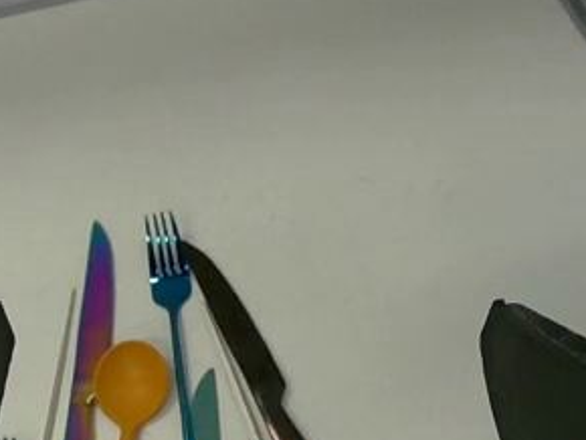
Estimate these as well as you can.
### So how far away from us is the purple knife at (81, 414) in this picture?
Around 42.0 cm

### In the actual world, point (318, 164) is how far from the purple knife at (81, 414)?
Around 21.2 cm

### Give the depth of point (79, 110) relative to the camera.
Around 55.9 cm

